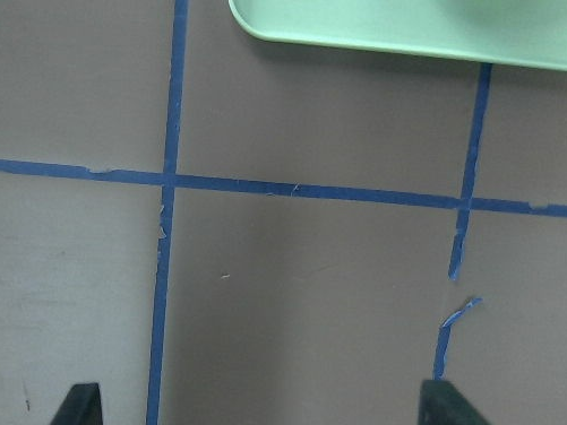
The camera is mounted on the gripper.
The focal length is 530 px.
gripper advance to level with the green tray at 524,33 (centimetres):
29.3
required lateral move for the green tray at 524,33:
right
